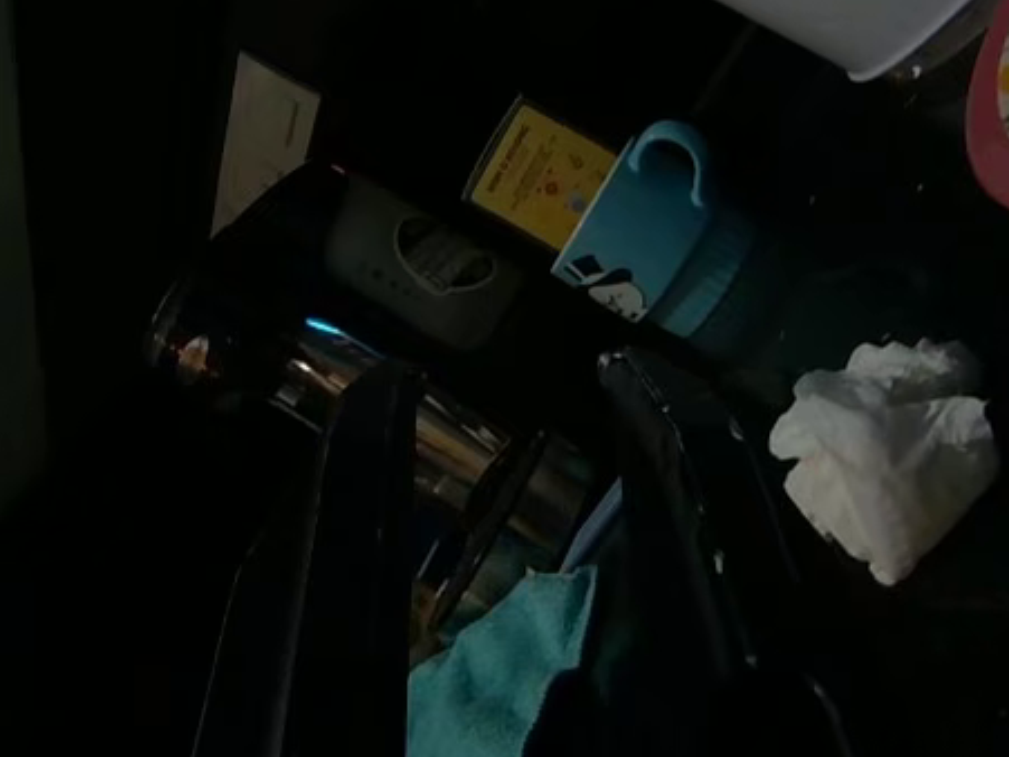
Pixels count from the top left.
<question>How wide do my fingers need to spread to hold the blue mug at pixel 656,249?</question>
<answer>Somewhere near 8.3 cm.</answer>
